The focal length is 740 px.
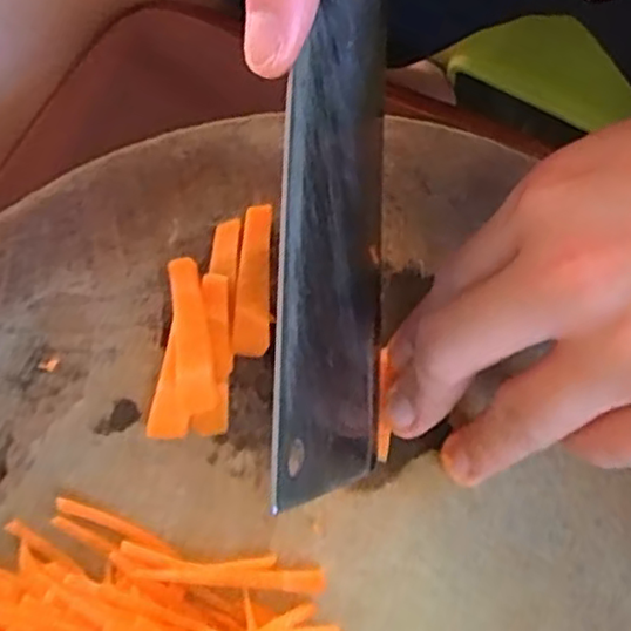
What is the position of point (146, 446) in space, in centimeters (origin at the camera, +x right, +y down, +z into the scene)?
(-5.0, 3.9, 26.8)

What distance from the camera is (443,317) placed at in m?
0.199

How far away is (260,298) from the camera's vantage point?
26.4cm

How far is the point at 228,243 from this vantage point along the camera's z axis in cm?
26.8

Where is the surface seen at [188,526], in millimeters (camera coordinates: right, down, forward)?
(-36, 63, 263)

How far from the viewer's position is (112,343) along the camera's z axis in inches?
10.88

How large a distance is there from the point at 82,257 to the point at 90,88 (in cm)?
10.0

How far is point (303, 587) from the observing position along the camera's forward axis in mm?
248

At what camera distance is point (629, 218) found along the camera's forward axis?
15.3 cm

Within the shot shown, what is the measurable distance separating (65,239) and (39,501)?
8.5 cm

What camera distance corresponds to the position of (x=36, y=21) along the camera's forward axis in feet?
1.125

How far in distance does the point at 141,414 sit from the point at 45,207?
0.275ft

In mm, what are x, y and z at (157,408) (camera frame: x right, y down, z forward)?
(-47, 27, 265)

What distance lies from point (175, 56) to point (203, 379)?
6.17 inches

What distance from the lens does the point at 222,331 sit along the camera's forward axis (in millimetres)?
263

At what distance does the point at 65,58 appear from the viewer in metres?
0.353
